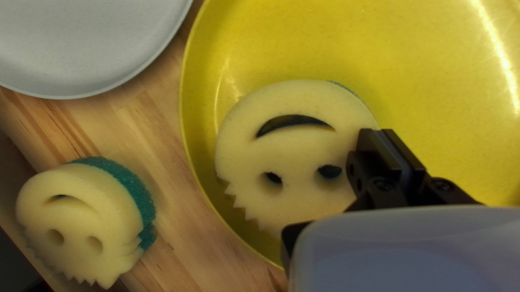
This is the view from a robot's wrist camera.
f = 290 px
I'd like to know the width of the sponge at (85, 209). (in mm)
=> Approx. 99 millimeters.
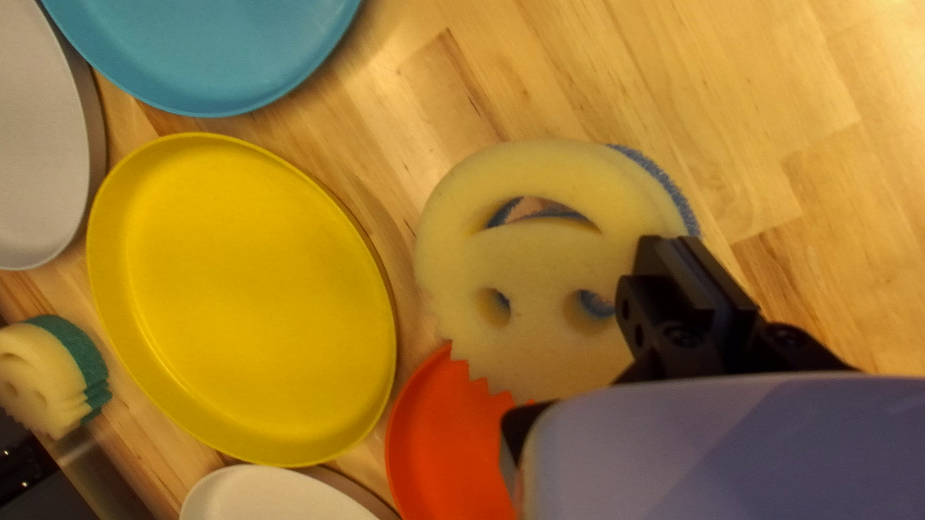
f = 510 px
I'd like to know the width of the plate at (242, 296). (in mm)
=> Approx. 245 millimeters.
